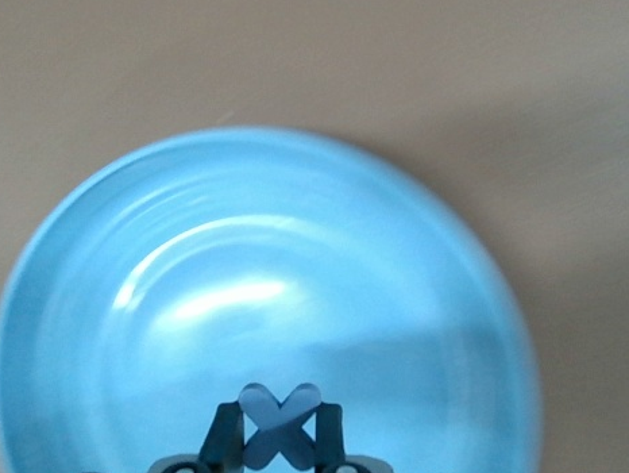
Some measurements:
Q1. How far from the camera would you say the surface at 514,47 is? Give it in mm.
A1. The camera is 187 millimetres from the surface at 514,47.

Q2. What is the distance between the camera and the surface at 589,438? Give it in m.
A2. I'd estimate 0.190 metres.

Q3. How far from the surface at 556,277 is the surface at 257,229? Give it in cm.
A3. Just about 11.1 centimetres.

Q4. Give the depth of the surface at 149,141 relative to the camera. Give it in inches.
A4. 8.3 inches.

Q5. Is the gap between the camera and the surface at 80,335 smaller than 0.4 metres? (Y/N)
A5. Y

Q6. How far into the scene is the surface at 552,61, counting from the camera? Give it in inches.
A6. It's 7.3 inches away.

